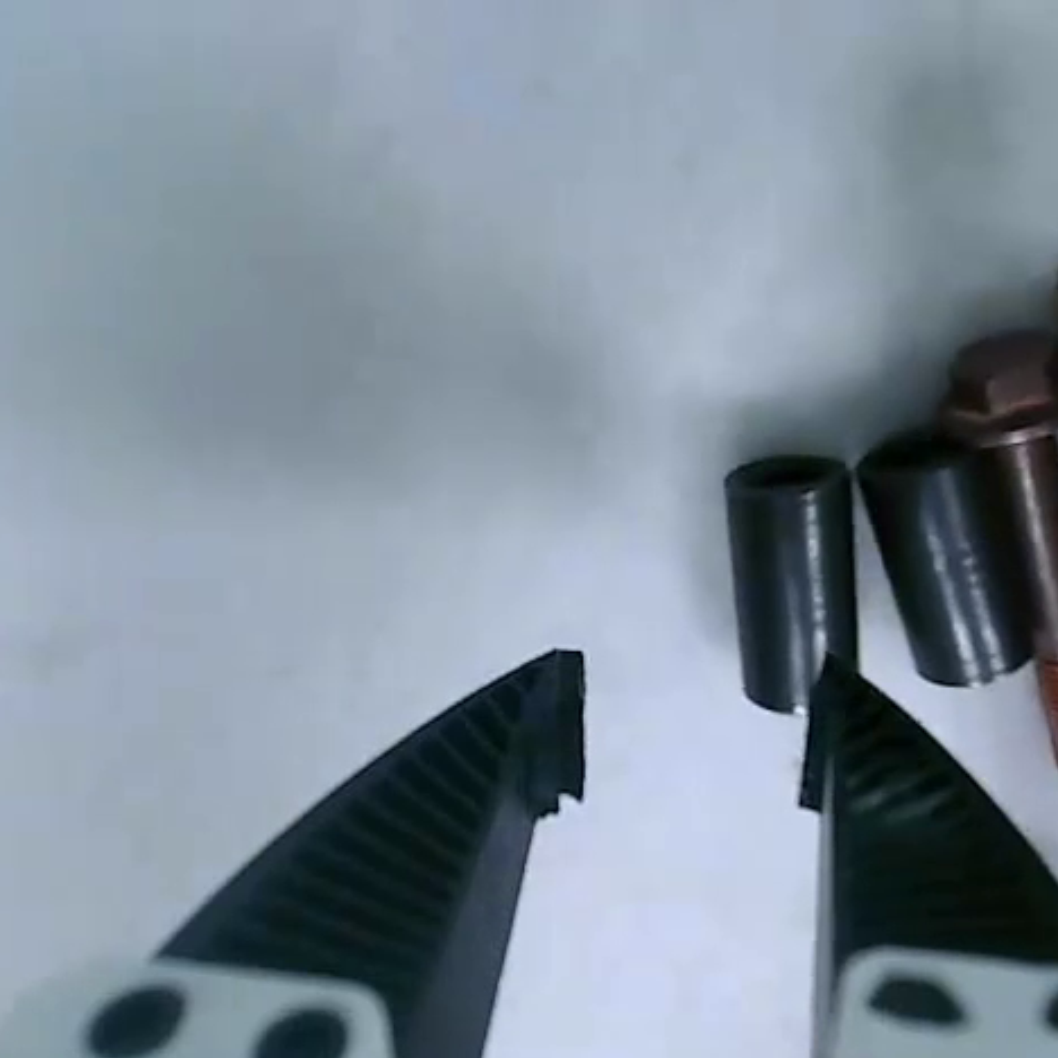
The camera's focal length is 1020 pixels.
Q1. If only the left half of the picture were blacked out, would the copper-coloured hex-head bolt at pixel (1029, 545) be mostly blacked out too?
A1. No.

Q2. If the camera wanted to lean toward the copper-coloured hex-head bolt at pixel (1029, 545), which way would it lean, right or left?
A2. Right.

